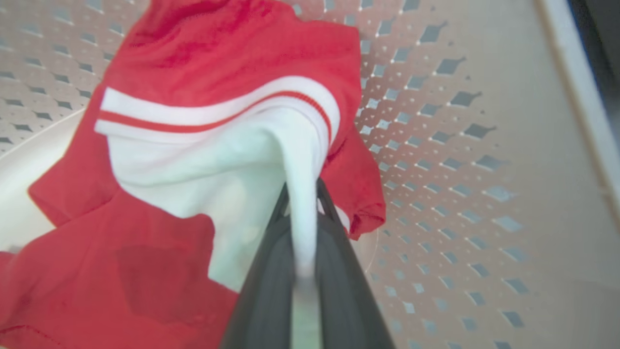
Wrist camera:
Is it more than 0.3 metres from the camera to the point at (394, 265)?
No
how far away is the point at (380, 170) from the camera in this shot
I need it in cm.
14.1 centimetres
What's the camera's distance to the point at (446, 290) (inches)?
4.6 inches
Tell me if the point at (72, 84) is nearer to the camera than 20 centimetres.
Yes
